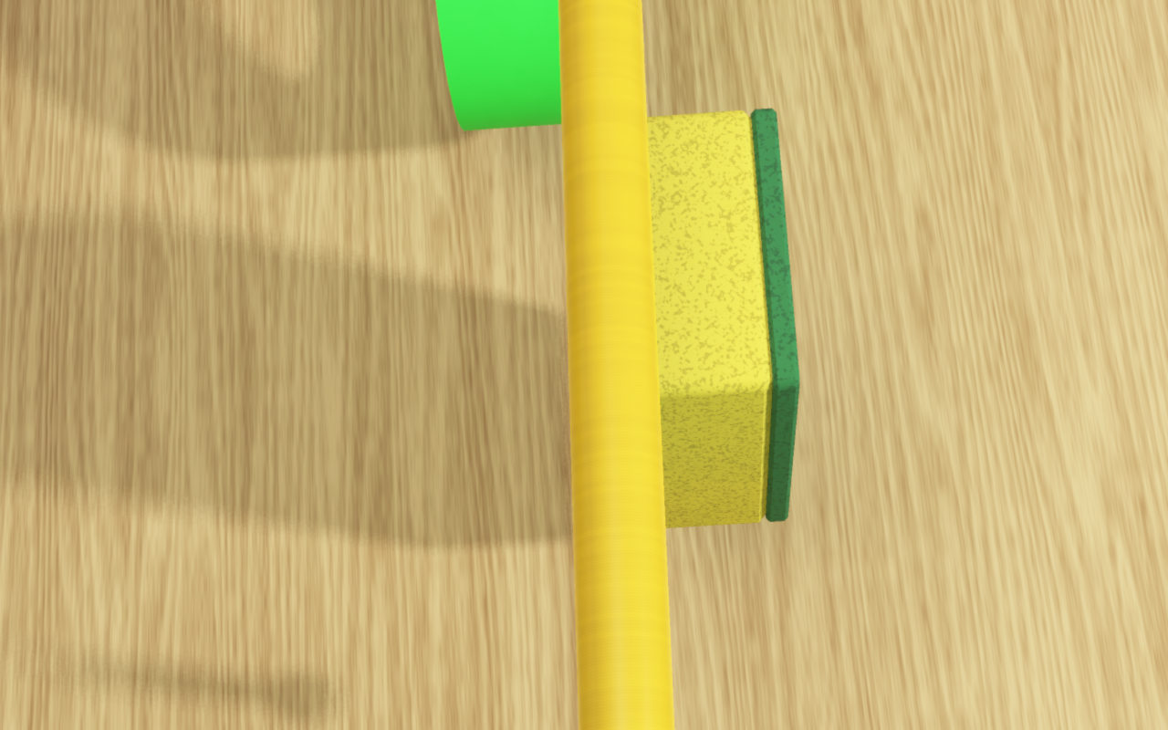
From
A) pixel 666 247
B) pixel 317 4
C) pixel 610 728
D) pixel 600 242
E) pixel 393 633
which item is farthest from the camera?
pixel 317 4

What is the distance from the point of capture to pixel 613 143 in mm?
420

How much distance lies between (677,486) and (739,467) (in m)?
0.020

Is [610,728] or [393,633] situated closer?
[610,728]

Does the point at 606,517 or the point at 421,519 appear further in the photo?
the point at 421,519

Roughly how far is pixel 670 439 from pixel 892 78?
22.7 cm

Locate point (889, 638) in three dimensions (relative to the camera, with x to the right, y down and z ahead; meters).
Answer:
(0.090, 0.080, 0.598)

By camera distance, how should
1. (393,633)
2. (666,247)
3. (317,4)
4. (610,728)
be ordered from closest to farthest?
(610,728) < (666,247) < (393,633) < (317,4)

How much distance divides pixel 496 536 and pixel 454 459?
0.092 ft

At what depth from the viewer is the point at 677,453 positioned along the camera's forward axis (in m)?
0.493

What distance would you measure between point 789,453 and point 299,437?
0.194 meters

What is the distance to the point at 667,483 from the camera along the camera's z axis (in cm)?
51.5

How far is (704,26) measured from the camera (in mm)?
677

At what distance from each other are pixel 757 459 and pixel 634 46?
11.8 centimetres

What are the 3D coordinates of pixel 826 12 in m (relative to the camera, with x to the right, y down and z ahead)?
(0.080, -0.117, 0.676)

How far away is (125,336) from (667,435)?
0.238 metres

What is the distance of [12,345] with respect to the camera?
2.138 ft

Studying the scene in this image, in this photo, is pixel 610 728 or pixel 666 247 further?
pixel 666 247

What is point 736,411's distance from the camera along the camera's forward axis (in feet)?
1.533

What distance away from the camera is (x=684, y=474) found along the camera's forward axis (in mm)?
509

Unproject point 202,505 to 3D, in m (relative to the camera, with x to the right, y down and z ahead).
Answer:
(-0.118, 0.043, 0.627)

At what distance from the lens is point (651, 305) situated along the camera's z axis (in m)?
0.412

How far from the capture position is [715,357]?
45.6 centimetres
